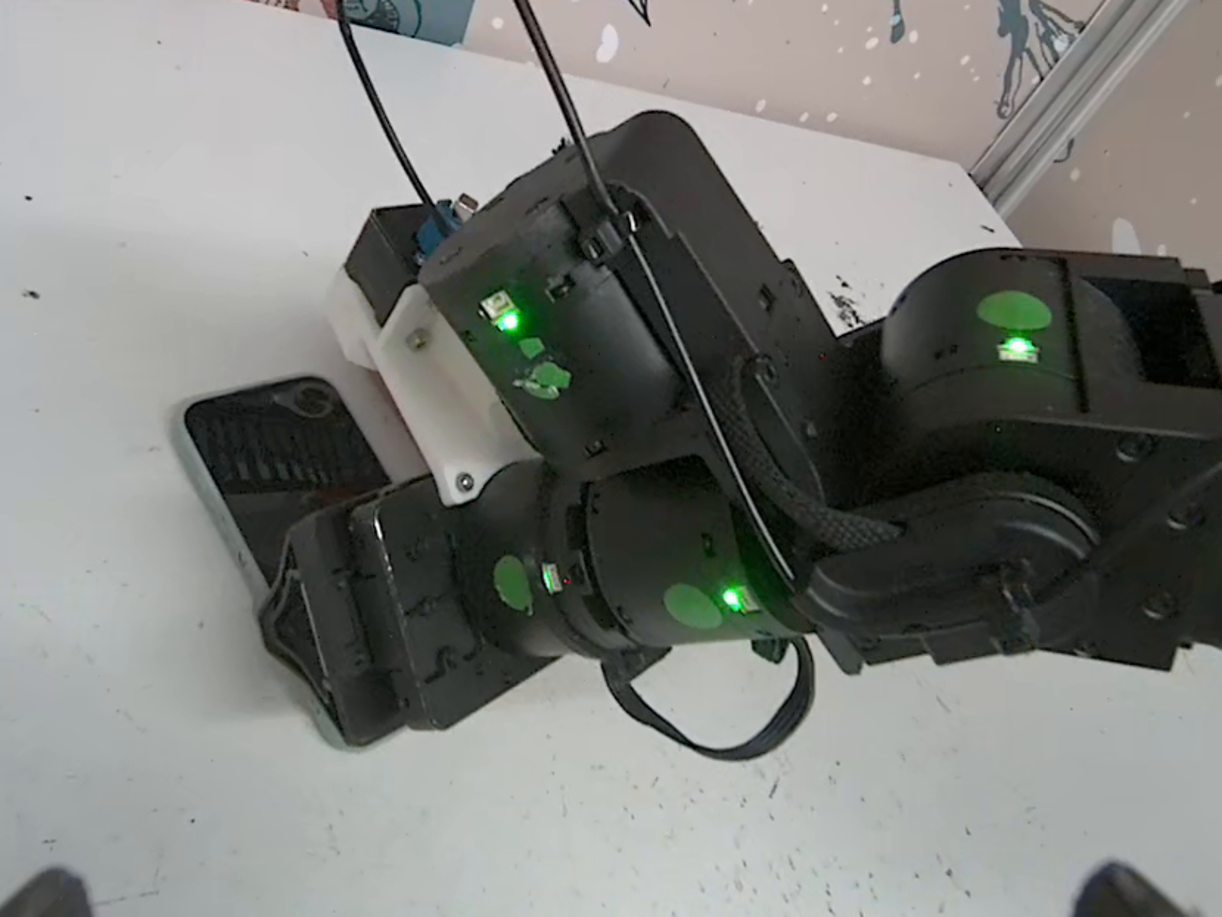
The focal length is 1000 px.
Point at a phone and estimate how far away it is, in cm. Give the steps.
Position in the image: (282, 457)
Edges: (209, 510), (362, 429)
Apparent size = √((362 - 209)² + (510 - 429)²) = 173 px
True size ≈ 7.1 cm
Distance = focal length · true size / apparent size = 1000 · 7.1 / 173 = 41.0 cm
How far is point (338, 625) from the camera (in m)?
0.297
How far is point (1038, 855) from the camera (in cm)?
45.3
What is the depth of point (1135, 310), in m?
0.218
